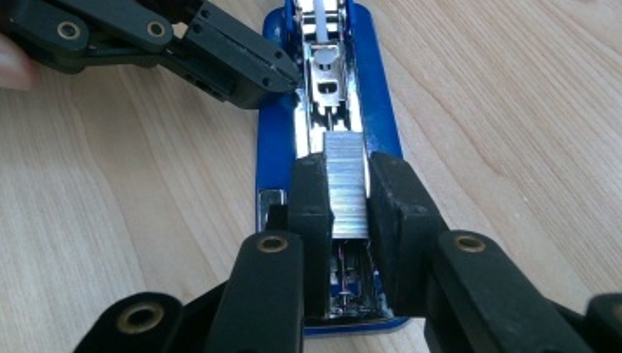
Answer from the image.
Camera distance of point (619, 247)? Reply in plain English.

5.5 inches or so.

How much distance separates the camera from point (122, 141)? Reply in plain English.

About 6.2 inches from the camera.

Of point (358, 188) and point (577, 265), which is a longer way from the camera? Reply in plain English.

I'd go with point (577, 265).

